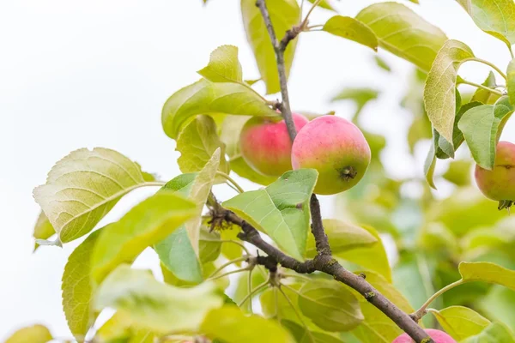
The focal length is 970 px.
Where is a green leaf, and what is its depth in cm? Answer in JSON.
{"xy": [156, 301], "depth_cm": 44.6}
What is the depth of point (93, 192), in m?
0.67
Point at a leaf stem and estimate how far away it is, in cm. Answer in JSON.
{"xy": [481, 87], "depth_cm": 64.6}
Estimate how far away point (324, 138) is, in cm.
62.8
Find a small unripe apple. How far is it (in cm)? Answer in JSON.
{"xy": [332, 153], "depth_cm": 62.6}
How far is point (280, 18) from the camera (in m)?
0.81
